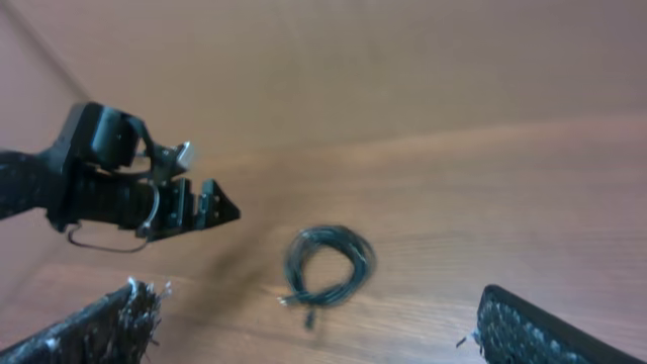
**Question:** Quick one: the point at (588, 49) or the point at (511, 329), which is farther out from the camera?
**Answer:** The point at (588, 49).

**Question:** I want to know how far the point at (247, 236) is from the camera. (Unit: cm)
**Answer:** About 65.5 cm.

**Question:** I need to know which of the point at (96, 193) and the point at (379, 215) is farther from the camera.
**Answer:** The point at (379, 215).

